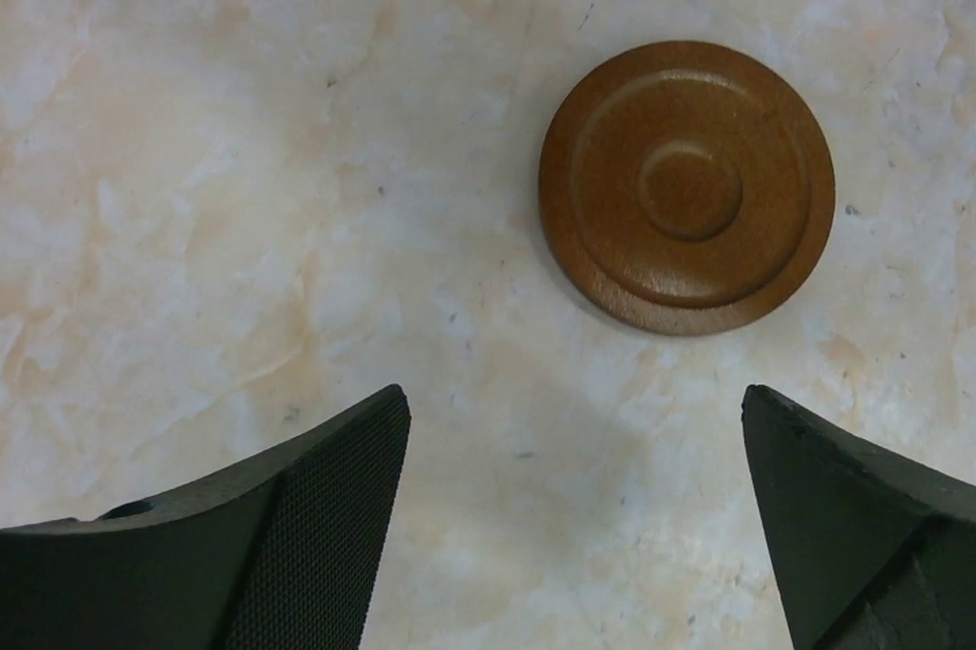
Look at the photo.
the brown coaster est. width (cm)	10.9
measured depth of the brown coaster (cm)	21.7
